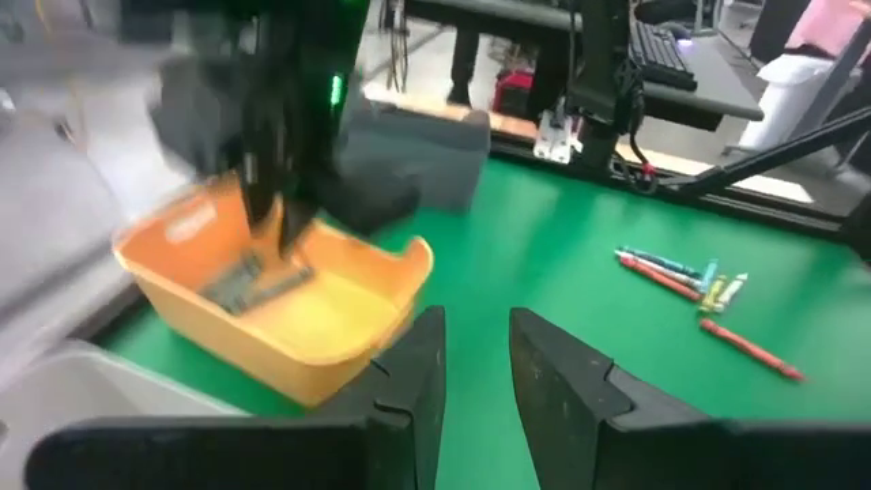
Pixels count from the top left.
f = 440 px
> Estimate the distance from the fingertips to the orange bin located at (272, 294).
31.8 centimetres
